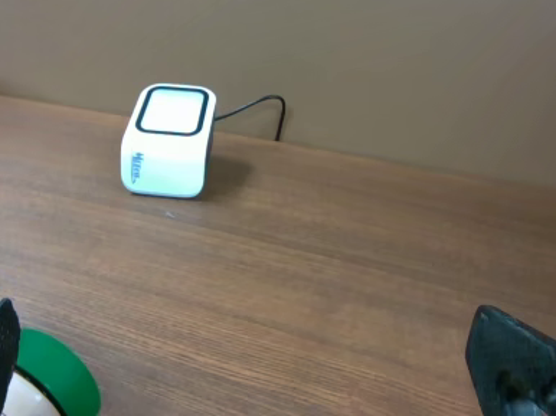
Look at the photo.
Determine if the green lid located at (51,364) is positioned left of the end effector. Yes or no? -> Yes.
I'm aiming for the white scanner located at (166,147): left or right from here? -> It's left for the white scanner located at (166,147).
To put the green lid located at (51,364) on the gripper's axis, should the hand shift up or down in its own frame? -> Go down.
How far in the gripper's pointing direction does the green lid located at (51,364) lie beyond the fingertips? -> About 9.3 cm.
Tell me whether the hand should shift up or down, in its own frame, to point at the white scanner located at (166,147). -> Move down.
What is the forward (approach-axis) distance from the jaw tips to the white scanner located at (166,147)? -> Still 36.8 cm.
